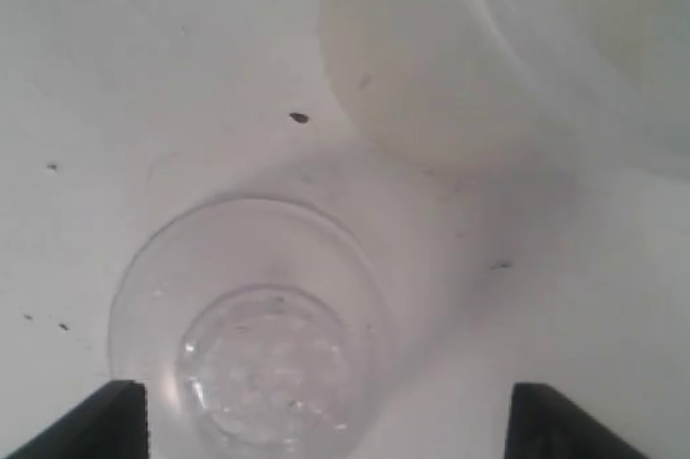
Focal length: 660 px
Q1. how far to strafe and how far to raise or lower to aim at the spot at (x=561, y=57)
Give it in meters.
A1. Right by 0.083 m; up by 0.051 m.

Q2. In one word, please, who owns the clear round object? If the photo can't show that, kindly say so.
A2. Unknown

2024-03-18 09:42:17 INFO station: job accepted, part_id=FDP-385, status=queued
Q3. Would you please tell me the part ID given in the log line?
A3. The part ID is FDP-385

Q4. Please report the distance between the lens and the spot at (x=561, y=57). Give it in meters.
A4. 0.231 m.

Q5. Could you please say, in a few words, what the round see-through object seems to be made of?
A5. Clear plastic or glass

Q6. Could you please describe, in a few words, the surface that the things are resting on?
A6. A pale surface with dark specks

